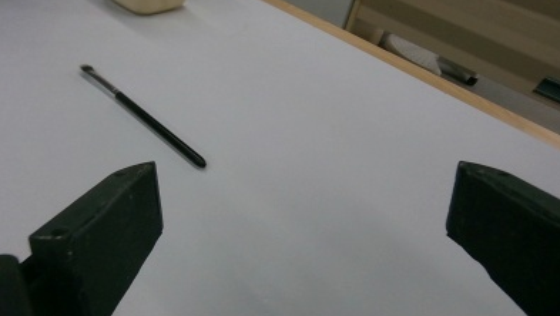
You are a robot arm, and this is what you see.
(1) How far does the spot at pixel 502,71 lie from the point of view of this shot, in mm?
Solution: 1227 mm
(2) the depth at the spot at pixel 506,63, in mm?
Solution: 1204 mm
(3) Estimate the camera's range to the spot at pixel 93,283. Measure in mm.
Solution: 63 mm
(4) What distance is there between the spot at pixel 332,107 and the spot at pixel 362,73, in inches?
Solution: 3.9 in
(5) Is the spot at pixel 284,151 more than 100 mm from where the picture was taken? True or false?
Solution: true
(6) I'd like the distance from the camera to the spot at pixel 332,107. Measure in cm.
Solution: 30.9 cm
